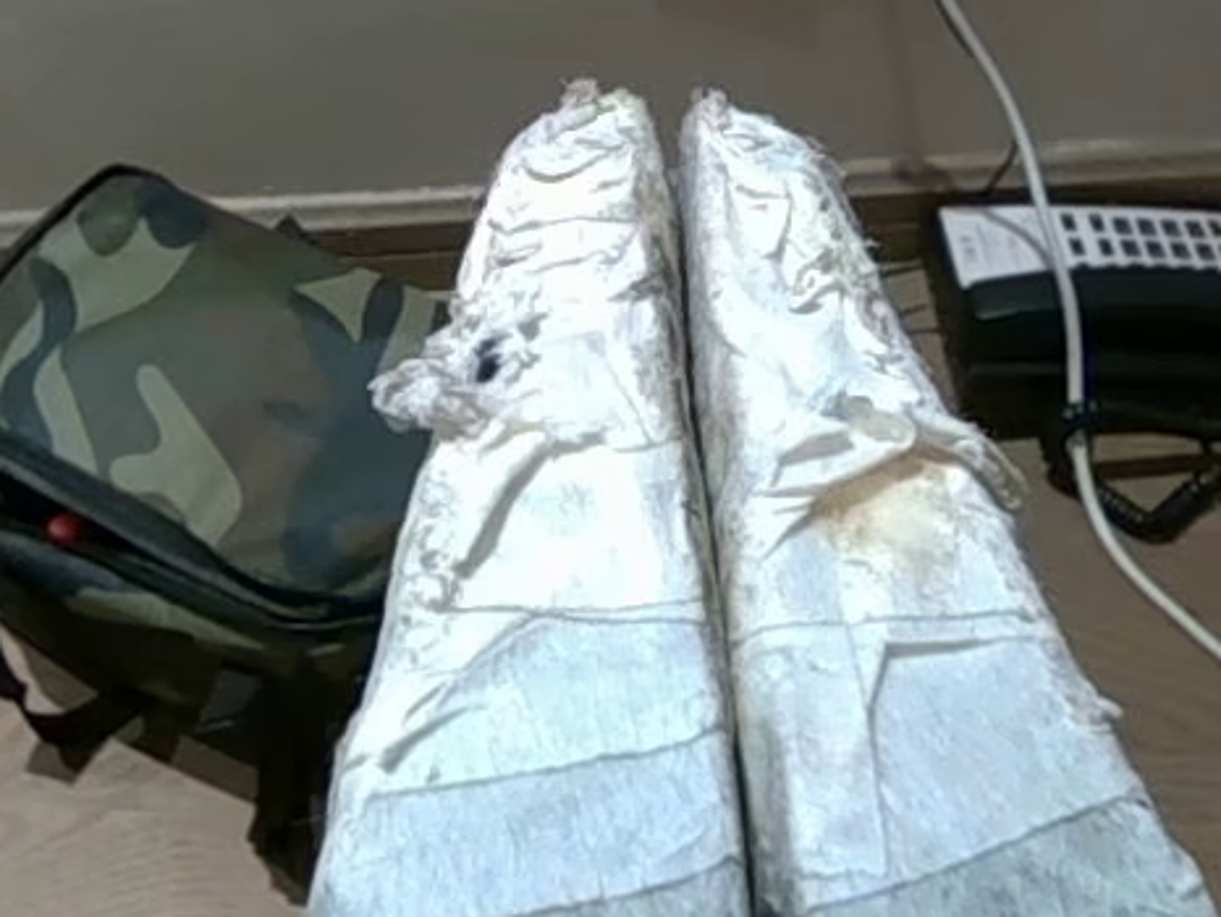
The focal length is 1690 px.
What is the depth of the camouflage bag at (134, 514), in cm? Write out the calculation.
Physical size: about 29.9 cm
Endpoints: (62, 755), (227, 210)
Size in the image = sqrt((227 - 62)^2 + (755 - 210)^2) = 569 px
Depth = focal length * physical size / size in the image = 1690 * 29.9 / 569 = 88.8 cm
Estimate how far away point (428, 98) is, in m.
1.038
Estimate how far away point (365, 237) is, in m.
1.097
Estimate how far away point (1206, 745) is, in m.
0.830
